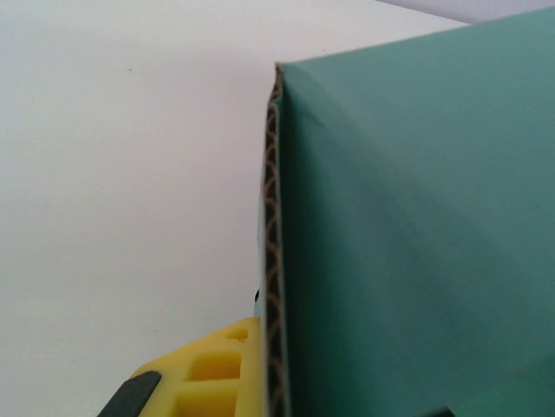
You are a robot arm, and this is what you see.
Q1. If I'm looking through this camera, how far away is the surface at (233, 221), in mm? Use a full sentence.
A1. The depth of the surface at (233, 221) is 250 millimeters.

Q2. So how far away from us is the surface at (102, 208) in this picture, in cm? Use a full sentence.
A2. From where the picture was taken, the surface at (102, 208) is about 22.8 centimeters away.

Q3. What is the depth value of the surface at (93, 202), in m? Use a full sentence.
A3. The distance from the camera to the surface at (93, 202) is 0.228 meters.

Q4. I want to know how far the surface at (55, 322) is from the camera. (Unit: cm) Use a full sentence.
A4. Seen from the camera, the surface at (55, 322) lies at a depth of 19.6 centimeters.

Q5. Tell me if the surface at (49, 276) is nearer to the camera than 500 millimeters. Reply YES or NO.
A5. YES

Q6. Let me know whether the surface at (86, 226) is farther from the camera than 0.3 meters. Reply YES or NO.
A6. NO

